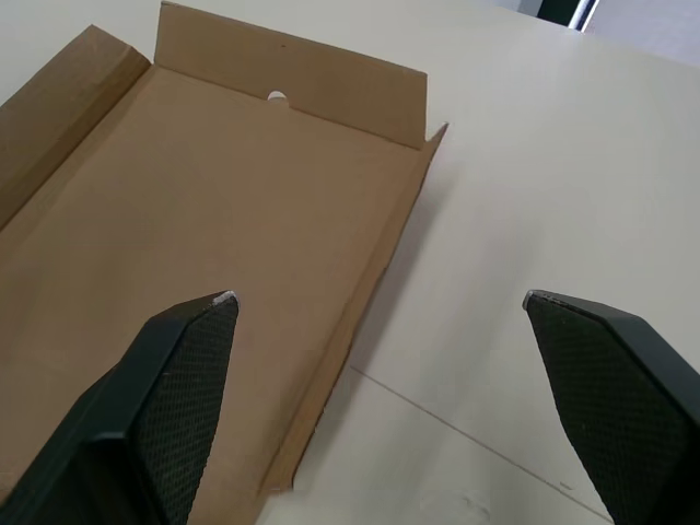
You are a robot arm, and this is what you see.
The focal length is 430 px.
> What distance is the spot at 374,146 from the camera at in inches? Number only.
10.3
> What distance is the spot at 323,73 from the camera at in inches? Number only.
10.1
> What distance is the spot at 453,198 from the camera at in inches? Number only.
10.6
> What distance is the spot at 450,457 from the camera at in inches? Number only.
7.1
